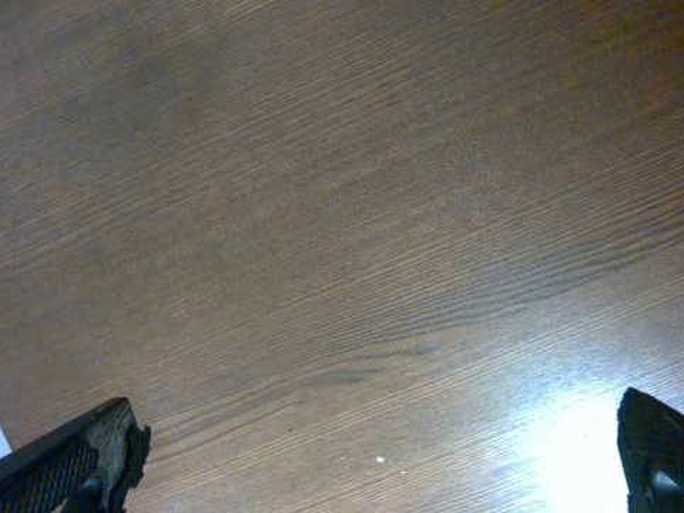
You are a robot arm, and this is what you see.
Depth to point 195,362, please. 34.4 cm.
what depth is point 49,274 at Roughly 35.1 cm from the viewpoint.
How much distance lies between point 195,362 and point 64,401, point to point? The distance is about 10.5 cm.
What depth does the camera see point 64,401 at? Estimated at 35.2 cm.
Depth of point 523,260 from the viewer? Looks like 32.4 cm.
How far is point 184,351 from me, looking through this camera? 34.4 cm from the camera.
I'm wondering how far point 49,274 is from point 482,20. Estimated: 36.7 cm.
